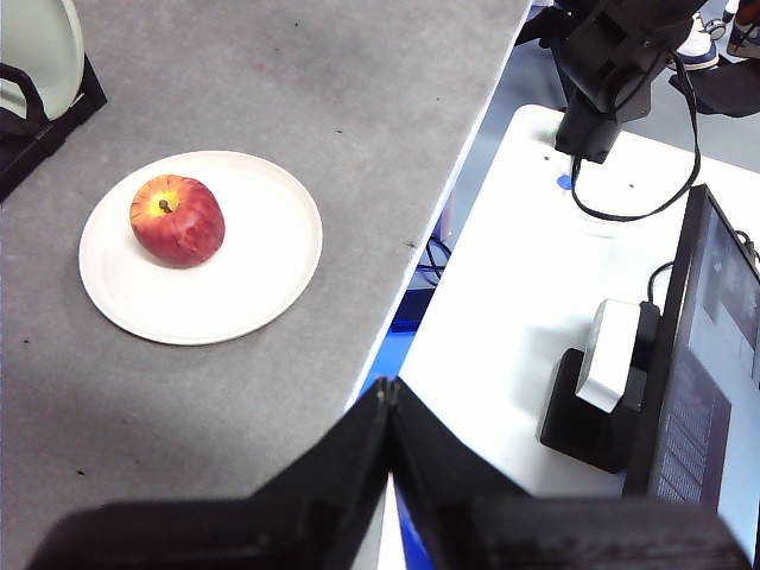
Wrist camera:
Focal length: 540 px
1. Counting pixel columns from the left edge, does the apple sit in a lower-numbered column than the monitor?
yes
2. If the photo were rotated 180 degrees, which side of the apple would the monitor be on, left or right?
left
3. Is the plate at pixel [220, 299] less likely than the apple to fit entirely within the robot hand?
yes
4. Which side edge of the image, right or left, would the plate at pixel [220, 299] reach first if pushed sideways along the shortest route out?
left
5. If the plate at pixel [220, 299] slid sideways at a constant speed, which way, left or right, would get it out of the photo later?
right
